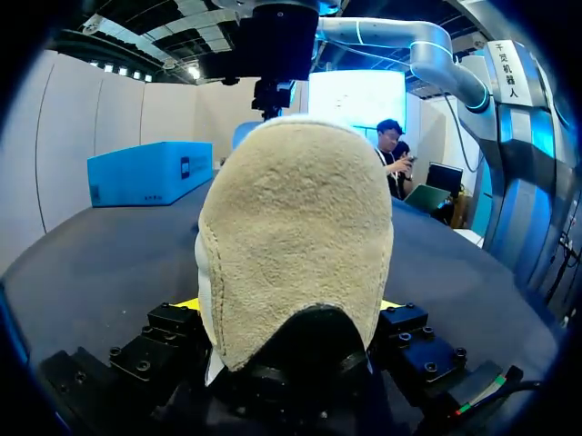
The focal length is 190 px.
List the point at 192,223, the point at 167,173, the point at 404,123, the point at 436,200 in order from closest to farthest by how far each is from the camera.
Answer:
the point at 192,223
the point at 167,173
the point at 436,200
the point at 404,123

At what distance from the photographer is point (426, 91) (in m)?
2.12

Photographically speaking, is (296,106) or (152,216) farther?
(296,106)

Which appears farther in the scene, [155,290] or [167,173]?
[167,173]

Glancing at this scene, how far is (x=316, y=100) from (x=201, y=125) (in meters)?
1.59

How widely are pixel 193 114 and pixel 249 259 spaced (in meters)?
2.93

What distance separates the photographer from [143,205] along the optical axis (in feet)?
1.16

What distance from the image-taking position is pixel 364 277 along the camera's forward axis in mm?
61

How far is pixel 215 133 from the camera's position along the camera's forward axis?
227.3 centimetres

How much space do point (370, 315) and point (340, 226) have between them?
0.04 m

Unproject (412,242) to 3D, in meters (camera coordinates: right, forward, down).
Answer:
(0.198, 0.263, 0.033)

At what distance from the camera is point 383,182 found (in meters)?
0.06

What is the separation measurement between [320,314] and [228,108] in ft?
8.93

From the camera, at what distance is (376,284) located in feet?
0.20

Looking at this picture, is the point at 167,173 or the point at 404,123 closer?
the point at 167,173

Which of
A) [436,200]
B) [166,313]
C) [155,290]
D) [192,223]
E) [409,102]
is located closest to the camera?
[166,313]

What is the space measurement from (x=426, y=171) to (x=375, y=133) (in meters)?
1.22

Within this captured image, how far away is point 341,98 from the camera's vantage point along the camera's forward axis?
163.3cm

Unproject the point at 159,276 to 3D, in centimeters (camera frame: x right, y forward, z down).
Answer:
(-12.9, 15.5, 5.4)

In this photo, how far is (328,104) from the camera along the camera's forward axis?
5.671ft

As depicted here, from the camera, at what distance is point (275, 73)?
13.0 centimetres

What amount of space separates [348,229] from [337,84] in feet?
7.11

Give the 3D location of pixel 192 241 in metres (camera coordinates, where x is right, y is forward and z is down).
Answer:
(-0.127, 0.229, 0.025)
